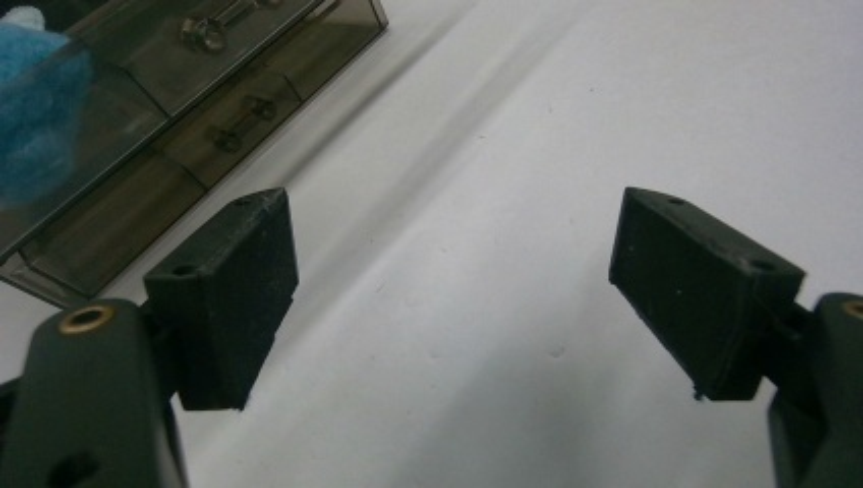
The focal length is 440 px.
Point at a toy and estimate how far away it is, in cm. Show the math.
Position in the image: (33, 112)
Edge pixels: (46, 31), (46, 194)
Size in pixels = 194 - 31 = 163 px
Physical size ≈ 4.9 cm
Distance from the camera = focal length * physical size / size in pixels = 440 * 4.9 / 163 = 13.2 cm
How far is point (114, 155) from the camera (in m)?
0.135
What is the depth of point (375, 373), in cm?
14.0
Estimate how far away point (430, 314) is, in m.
0.146
